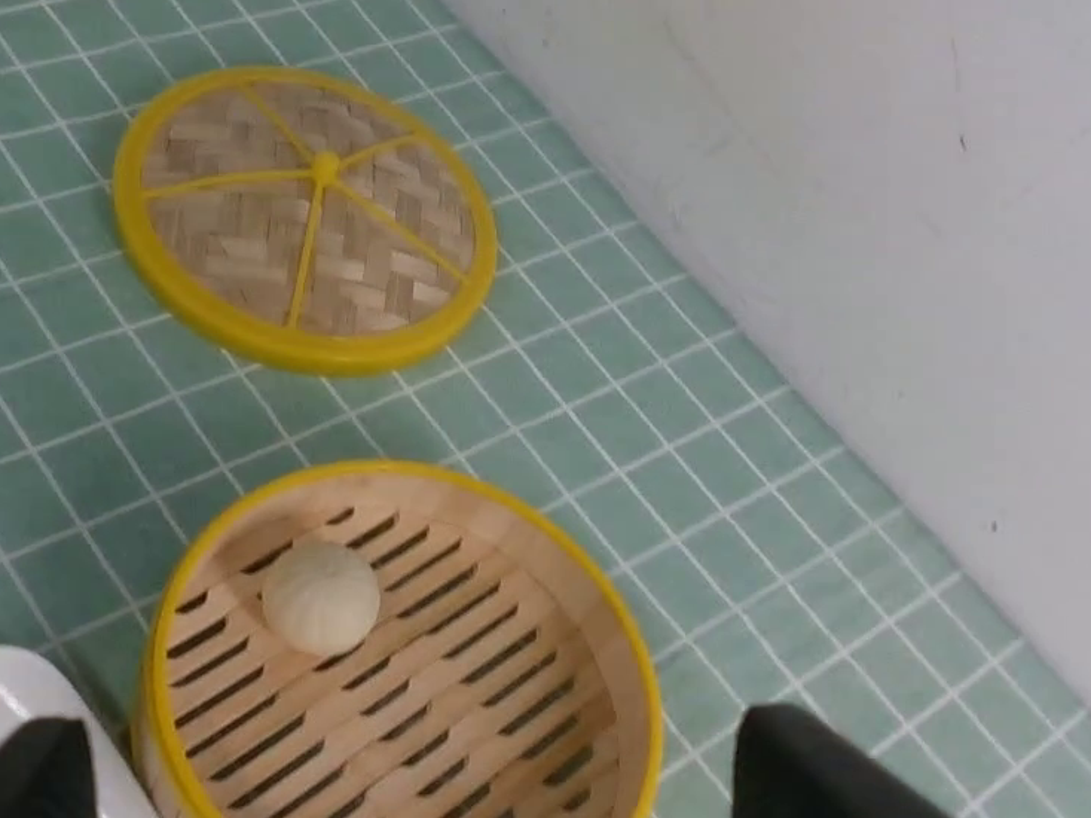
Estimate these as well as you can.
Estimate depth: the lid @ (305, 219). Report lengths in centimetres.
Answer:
Depth: 74.2 cm.
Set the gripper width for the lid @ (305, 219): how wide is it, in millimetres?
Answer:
I'd estimate 221 mm.
